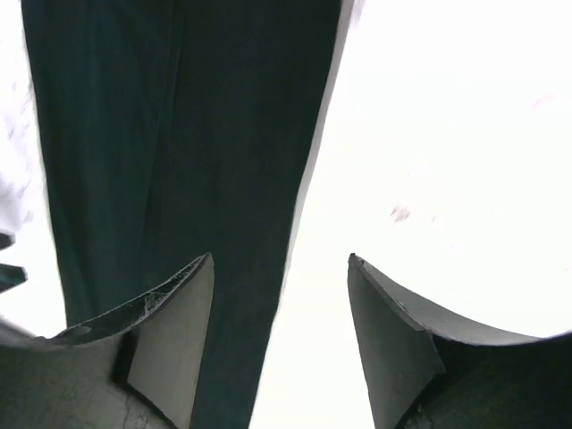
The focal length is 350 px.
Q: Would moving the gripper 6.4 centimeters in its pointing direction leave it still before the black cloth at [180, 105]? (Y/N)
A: Y
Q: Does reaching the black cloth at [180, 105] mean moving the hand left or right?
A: left
